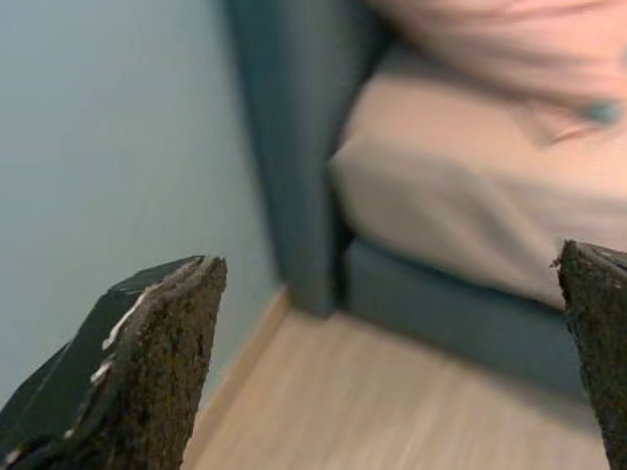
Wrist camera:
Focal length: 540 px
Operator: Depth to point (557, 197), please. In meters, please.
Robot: about 0.565 m
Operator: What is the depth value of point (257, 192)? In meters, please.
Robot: about 0.783 m
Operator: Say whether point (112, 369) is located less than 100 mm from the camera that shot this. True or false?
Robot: true
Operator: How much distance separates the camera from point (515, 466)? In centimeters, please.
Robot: about 79.4 cm
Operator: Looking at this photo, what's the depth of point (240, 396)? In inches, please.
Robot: about 35.4 in
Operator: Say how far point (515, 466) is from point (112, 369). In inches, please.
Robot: about 33.8 in
